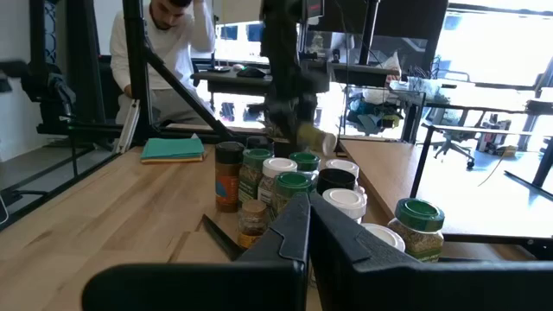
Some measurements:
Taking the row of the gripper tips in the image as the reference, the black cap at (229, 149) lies above it.
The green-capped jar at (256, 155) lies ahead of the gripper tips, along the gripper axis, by 10 in.
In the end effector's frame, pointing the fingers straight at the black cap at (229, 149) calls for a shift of 4 in left and 3 in down.
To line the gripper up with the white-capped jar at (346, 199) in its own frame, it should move 2 in right and 3 in down.
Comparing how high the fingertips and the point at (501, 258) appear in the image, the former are higher.
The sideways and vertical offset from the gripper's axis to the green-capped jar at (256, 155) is 2 in left and 3 in down.
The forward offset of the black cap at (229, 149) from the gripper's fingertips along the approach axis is 12 in.
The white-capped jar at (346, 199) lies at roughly 11 in from the camera.
